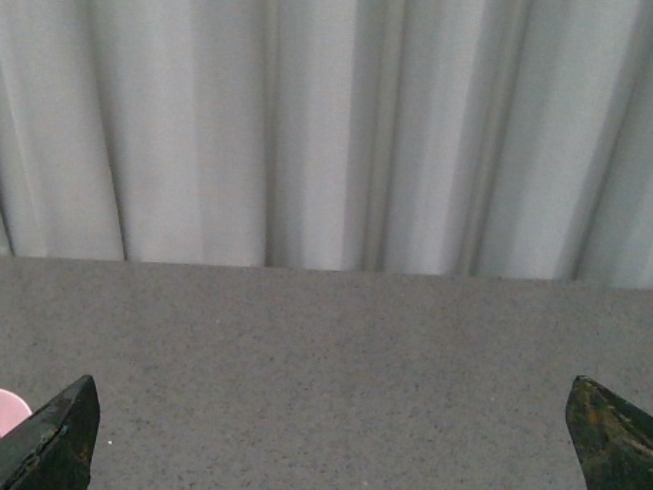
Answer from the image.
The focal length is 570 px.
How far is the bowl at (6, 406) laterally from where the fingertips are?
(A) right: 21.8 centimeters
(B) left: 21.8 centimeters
(B) left: 21.8 centimeters
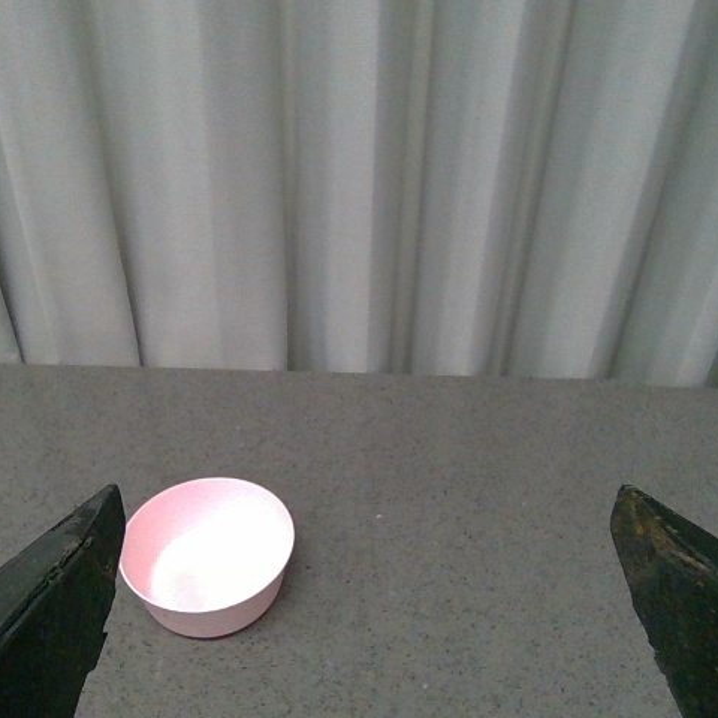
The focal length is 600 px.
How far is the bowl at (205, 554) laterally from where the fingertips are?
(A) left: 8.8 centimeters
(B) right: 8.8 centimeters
(A) left: 8.8 centimeters
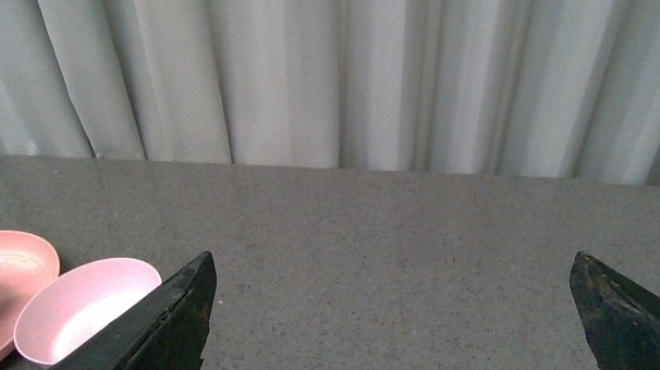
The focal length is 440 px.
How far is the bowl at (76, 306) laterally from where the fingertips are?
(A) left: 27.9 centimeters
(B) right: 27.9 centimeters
(A) left: 27.9 centimeters
